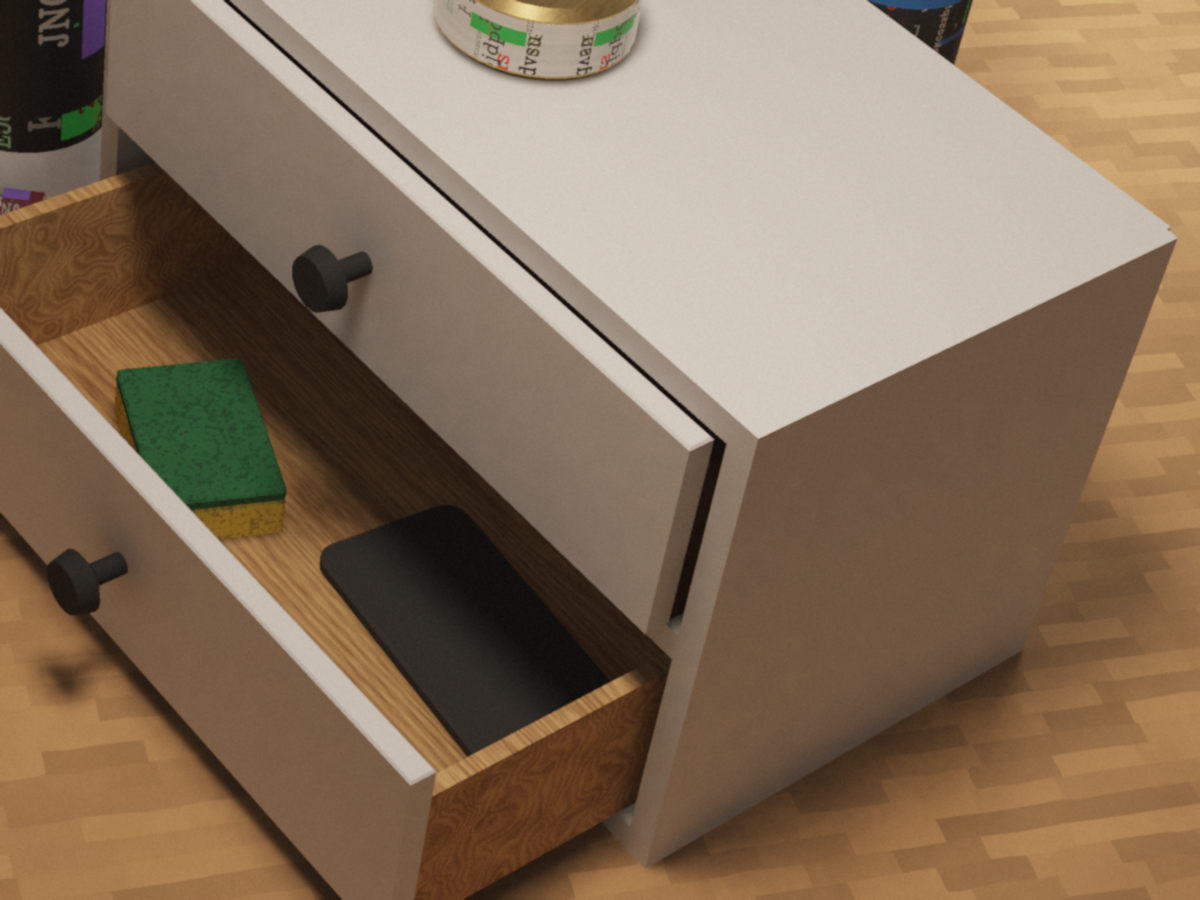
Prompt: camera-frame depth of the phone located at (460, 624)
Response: 120.0 cm

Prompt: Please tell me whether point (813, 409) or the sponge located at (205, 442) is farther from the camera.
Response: The sponge located at (205, 442)

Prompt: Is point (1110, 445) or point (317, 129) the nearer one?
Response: Point (317, 129)

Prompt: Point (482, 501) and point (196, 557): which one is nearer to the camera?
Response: Point (196, 557)

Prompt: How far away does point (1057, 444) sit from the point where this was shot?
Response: 116.1 cm

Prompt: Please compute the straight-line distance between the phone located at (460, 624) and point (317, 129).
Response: 22.7 cm

